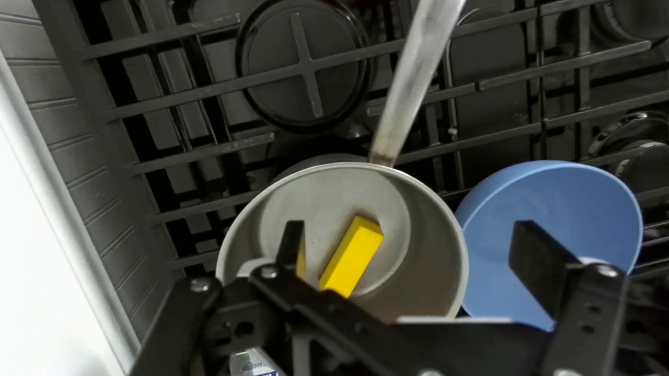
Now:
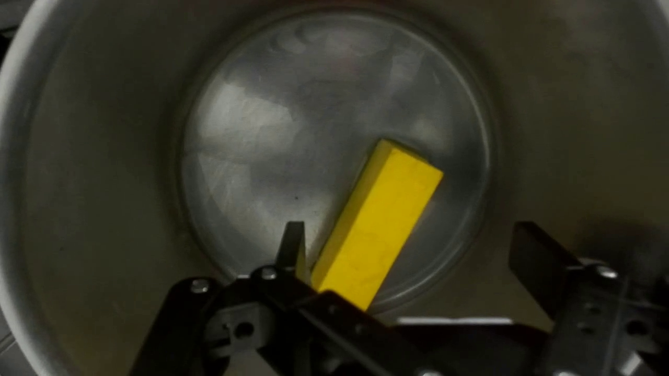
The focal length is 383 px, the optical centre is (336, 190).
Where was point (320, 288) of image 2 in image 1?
[322, 288]
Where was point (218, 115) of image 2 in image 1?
[276, 203]
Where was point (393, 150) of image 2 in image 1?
[361, 222]
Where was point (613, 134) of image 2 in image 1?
[445, 231]
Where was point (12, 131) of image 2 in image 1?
[229, 241]
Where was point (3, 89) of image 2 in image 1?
[231, 231]
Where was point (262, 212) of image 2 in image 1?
hidden
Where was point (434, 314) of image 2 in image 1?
[382, 302]
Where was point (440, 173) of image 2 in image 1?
[382, 236]
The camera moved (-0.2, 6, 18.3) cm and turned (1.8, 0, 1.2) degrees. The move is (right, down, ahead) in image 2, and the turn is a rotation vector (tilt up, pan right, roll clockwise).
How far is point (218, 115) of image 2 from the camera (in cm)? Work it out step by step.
Same point in image 1: (276, 203)
Lens distortion: small
Corrected for the turn = (276, 203) rotated by (-1.8, 0, -1.2) degrees = (276, 216)
Parallax in y = 216 − 115 = 101 px
Pixels from centre = 216 − 190 = 26 px
Depth = (focal length × move down − pixels from centre × move ahead) / parallax = (383 × 6 − 26 × 18.3) / 101 = (2298 − 475.8) / 101 = 1822.2 / 101 = 18.0 cm
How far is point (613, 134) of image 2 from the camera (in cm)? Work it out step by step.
Same point in image 1: (445, 231)
Lens distortion: small
Corrected for the turn = (445, 231) rotated by (-1.8, 0, -1.2) degrees = (446, 241)
Parallax in x = 446 − 613 = -167 px
Pixels from centre = 446 − 336 = 110 px
Depth = (focal length × move right − pixels from centre × move ahead) / parallax = (383 × (-0.2) − 110 × 18.3) / (-167) = (-76.6 − 2013) / (-167) = -2089.6 / (-167) = 12.5 cm
